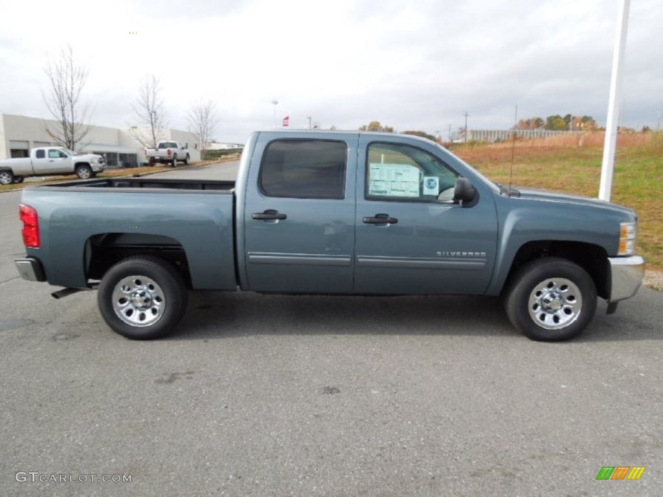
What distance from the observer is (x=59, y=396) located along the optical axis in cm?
350

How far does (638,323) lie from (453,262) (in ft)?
7.32

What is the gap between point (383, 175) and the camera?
4477 mm

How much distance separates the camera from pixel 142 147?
190 feet

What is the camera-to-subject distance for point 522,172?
56.2 feet

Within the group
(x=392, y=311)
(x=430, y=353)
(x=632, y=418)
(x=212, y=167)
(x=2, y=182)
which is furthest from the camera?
(x=212, y=167)

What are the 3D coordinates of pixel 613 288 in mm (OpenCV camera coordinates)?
(2527, 363, 4418)

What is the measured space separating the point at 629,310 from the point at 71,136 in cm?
3542

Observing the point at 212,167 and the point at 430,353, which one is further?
the point at 212,167

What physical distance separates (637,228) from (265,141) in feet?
11.5

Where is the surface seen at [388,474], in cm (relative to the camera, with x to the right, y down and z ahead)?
(31, 123, 267)

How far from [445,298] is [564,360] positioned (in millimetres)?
1880

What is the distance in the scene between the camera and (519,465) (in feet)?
9.05

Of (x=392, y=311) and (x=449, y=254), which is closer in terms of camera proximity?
(x=449, y=254)

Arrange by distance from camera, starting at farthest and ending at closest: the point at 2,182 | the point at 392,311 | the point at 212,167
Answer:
the point at 212,167 → the point at 2,182 → the point at 392,311

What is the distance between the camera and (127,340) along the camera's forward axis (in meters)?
4.58

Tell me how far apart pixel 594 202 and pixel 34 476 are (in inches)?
187

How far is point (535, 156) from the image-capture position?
20.2 meters

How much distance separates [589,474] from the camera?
269 centimetres

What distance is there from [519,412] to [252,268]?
247 centimetres

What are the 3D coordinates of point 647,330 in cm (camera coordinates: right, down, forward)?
(310, 80, 484)

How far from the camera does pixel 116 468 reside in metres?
2.73

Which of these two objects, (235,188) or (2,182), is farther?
(2,182)
